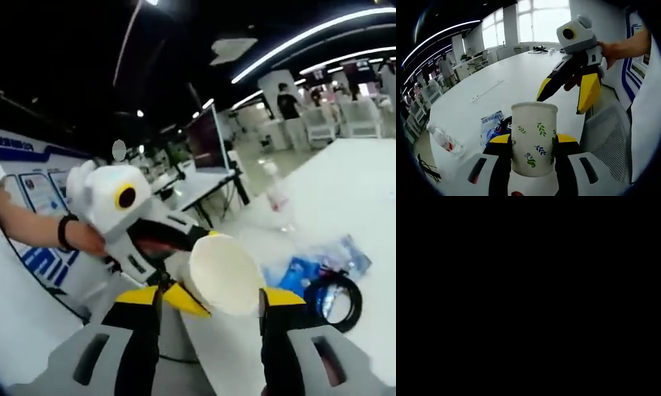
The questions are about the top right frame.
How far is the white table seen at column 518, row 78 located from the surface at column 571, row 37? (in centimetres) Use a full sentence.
The white table seen at column 518, row 78 and the surface at column 571, row 37 are 53.2 centimetres apart.

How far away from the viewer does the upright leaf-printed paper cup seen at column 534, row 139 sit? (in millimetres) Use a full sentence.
From the viewpoint of this photo, the upright leaf-printed paper cup seen at column 534, row 139 is 75 millimetres away.

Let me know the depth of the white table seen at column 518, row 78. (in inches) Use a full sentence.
Relative to the camera, the white table seen at column 518, row 78 sits at a depth of 24.5 inches.

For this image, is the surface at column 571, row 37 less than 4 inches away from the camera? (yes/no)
No

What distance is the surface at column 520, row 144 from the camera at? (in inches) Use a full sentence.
Relative to the camera, the surface at column 520, row 144 sits at a depth of 3.0 inches.

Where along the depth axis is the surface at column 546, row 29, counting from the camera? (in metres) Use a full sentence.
In camera coordinates, the surface at column 546, row 29 has a depth of 1.841 metres.

